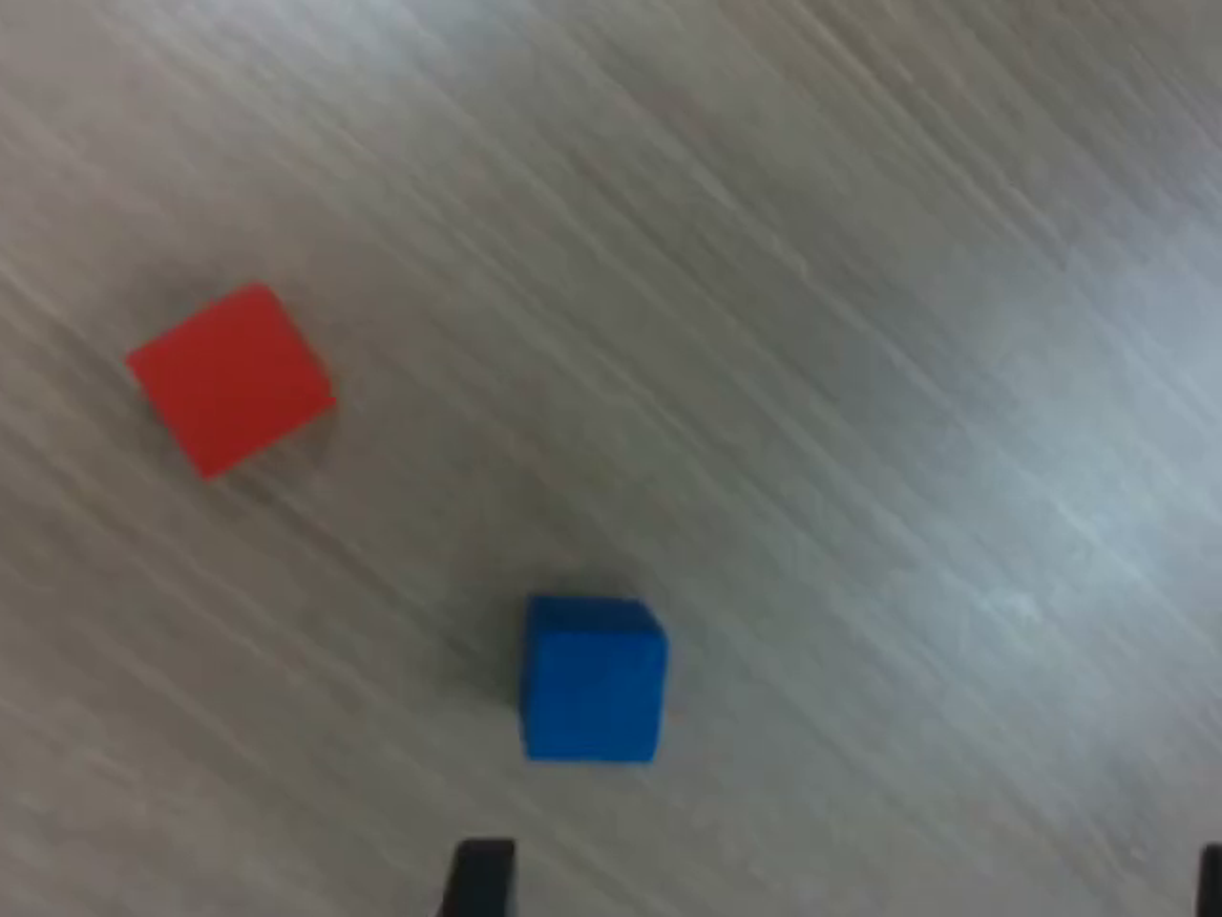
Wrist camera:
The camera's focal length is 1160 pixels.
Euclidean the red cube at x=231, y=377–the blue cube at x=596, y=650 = 82 mm
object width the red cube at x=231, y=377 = 27 mm
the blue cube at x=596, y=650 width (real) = 26 mm
